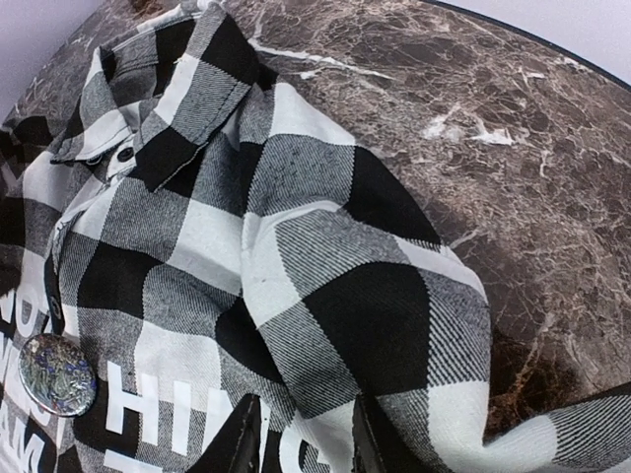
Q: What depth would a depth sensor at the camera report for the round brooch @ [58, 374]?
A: 126 mm
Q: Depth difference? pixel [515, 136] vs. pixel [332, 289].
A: 31 mm
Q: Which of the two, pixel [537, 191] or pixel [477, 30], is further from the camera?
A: pixel [477, 30]
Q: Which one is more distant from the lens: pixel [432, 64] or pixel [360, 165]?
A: pixel [432, 64]
